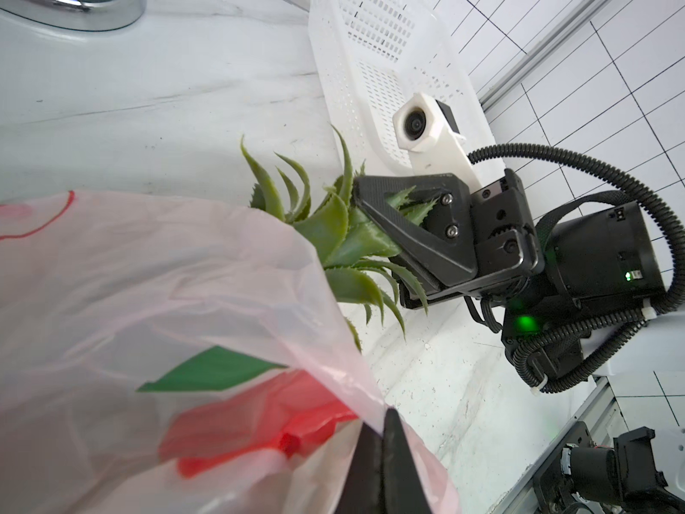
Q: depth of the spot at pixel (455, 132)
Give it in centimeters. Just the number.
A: 21.8
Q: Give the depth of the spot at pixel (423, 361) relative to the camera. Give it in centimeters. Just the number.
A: 34.3
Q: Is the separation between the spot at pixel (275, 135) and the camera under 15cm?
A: No
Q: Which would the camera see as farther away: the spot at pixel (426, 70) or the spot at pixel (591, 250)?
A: spot at pixel (426, 70)
